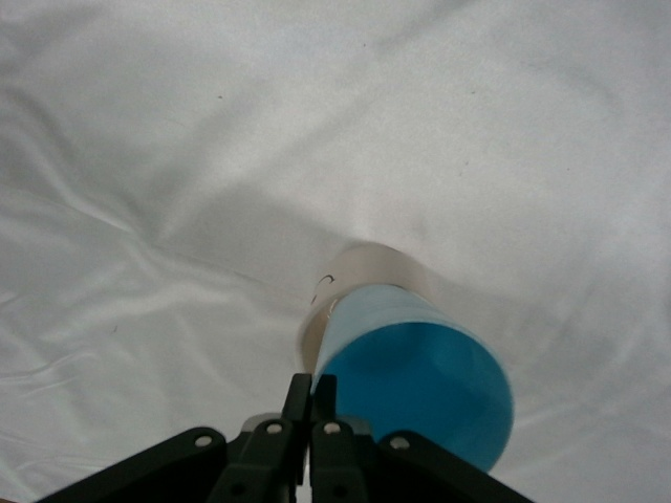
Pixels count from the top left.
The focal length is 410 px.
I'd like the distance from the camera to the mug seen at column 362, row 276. The depth is 26.3 cm.
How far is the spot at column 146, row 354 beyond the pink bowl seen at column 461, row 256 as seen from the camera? The camera can't see the pink bowl from here.
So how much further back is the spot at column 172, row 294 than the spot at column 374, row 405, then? That's about 12.7 cm.
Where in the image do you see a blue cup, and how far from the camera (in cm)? column 419, row 389, 20.7 cm
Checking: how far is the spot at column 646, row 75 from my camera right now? 26.1 cm from the camera.
